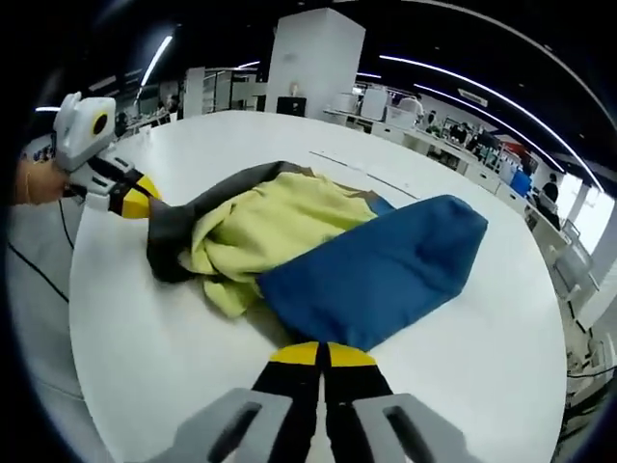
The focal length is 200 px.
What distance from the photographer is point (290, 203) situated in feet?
0.607

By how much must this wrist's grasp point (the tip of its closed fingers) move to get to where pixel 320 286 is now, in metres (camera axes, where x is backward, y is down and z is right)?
(-0.004, -0.030, -0.010)

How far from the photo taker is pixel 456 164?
357.1cm

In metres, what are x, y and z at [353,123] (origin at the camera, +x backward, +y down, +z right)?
(-2.867, -2.038, 0.564)

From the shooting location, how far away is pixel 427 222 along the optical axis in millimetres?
167

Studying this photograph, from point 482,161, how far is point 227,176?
603.6 cm

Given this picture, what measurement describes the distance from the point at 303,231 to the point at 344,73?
11.162 feet

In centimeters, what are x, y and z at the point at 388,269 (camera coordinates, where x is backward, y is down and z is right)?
(-15.0, 1.7, 5.3)

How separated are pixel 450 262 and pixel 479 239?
44 millimetres

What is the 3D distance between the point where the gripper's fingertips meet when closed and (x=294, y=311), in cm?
3.1

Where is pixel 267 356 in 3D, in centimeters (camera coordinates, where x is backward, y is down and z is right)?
(-12.9, 7.8, -3.7)

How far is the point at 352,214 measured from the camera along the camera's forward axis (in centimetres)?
19.4

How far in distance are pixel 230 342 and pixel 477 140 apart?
250.76 inches

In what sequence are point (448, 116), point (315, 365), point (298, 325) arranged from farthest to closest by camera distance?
point (448, 116) > point (298, 325) > point (315, 365)

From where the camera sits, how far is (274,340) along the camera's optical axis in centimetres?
13.9

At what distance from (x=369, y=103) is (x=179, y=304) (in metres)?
2.579

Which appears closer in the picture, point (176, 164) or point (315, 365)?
point (315, 365)

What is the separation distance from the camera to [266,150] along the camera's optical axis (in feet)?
1.514

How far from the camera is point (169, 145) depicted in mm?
514

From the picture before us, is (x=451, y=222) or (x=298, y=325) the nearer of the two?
(x=298, y=325)

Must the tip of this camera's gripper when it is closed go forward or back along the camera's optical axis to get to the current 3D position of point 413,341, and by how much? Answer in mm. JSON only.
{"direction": "forward", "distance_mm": 23}

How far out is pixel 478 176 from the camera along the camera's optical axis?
152.1 cm

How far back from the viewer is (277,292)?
0.128 m

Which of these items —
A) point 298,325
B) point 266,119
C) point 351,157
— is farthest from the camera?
point 266,119

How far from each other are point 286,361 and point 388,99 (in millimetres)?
2642

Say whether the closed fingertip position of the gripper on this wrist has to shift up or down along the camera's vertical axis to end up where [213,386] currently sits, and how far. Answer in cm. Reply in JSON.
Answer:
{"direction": "down", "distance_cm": 4.0}

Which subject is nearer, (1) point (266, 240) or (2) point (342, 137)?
(1) point (266, 240)
